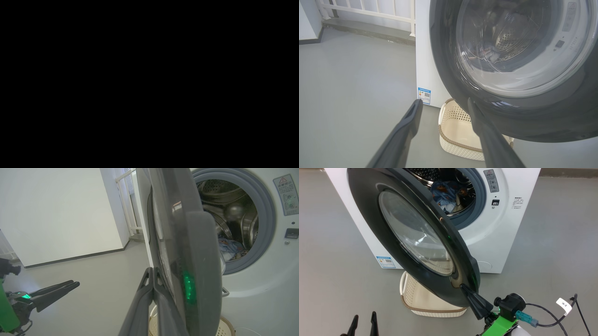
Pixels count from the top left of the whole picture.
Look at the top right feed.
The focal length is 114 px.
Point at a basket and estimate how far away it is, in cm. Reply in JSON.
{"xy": [458, 131], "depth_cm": 54.6}
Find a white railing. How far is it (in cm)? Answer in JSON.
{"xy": [369, 11], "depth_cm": 107.1}
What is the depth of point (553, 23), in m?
0.319
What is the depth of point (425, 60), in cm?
45.0
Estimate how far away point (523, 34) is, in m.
0.367
